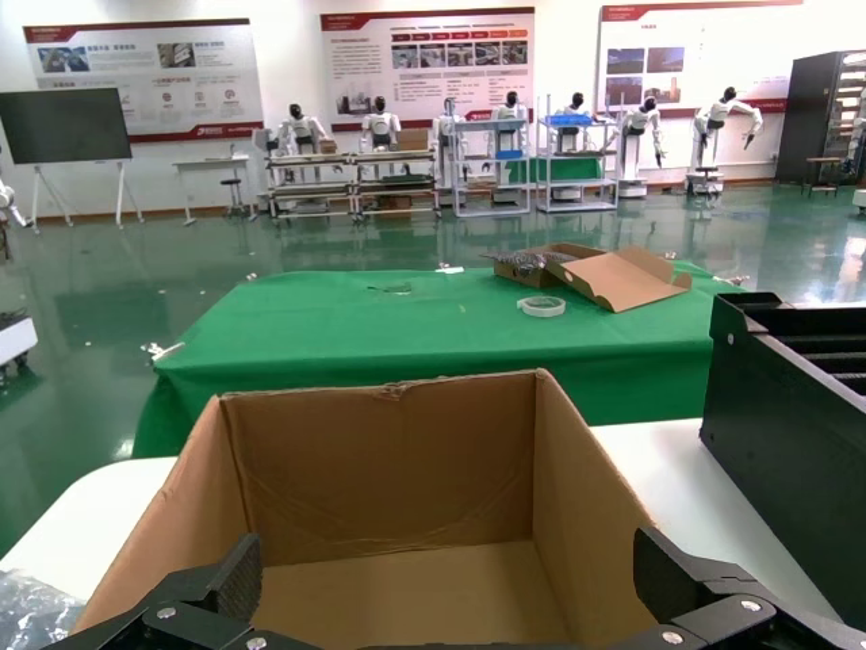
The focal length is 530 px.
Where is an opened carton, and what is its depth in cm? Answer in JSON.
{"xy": [616, 278], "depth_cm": 115.2}
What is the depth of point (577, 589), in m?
0.34
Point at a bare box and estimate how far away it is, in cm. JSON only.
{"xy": [394, 462], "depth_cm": 40.8}
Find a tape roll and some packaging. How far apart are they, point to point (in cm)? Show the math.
Tape roll: pixel (541, 306), depth ≈ 107.7 cm
Packaging: pixel (25, 611), depth ≈ 40.4 cm
Offset in the image plane ≈ 59.5 cm
Depth offset = 107.7 - 40.4 = 67.3 cm
Straight-line distance = sqrt(offset in the image plane^2 + depth offset^2) = sqrt(59.5^2 + 67.3^2) = 89.8 cm
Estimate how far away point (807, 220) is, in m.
5.24
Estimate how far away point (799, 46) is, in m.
6.42
